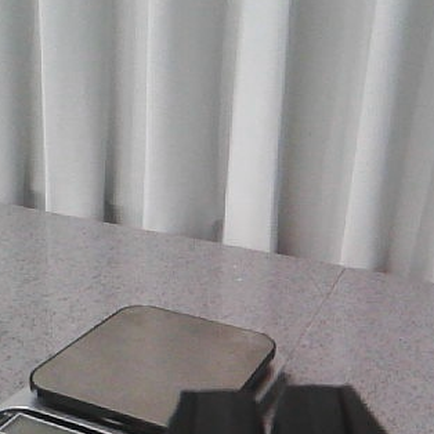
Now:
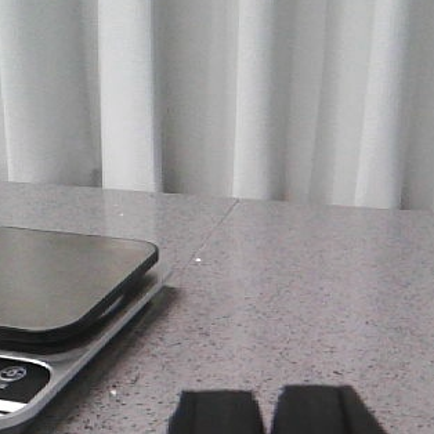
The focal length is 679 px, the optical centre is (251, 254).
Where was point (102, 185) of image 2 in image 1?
[223, 240]
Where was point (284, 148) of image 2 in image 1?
[392, 222]
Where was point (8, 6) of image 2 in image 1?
[158, 82]
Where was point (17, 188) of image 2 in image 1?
[151, 239]
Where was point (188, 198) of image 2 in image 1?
[299, 262]
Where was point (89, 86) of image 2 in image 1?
[219, 150]
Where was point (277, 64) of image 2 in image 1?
[393, 149]
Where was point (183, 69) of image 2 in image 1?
[305, 144]
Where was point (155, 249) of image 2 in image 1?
[273, 344]
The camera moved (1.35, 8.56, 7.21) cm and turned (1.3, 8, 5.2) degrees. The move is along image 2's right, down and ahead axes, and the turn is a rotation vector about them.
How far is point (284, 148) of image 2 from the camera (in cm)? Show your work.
Same point in image 1: (392, 222)
Lens distortion: small
Corrected for the turn = (392, 222) rotated by (-1.3, -8, -5.2) degrees = (293, 230)
Shift in y = 230 − 148 = 82 px
Pixels from centre = 230 − 254 = -24 px
Depth = (focal length × move down − pixels from centre × move ahead) ÷ shift = (679 × 8.56 − (-24) × 7.21) ÷ 82 = (5812.24 − (-173.04)) ÷ 82 = 5985.28 ÷ 82 = 73.0 cm
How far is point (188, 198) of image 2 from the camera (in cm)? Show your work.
Same point in image 1: (299, 262)
Lens distortion: small
Corrected for the turn = (299, 262) rotated by (-1.3, -8, -5.2) degrees = (205, 277)
Shift in y = 277 − 198 = 79 px
Pixels from centre = 277 − 254 = 23 px
Depth = (focal length × move down − pixels from centre × move ahead) ÷ shift = (679 × 8.56 − 23 × 7.21) ÷ 79 = (5812.24 − 165.83) ÷ 79 = 5646.41 ÷ 79 = 71.5 cm
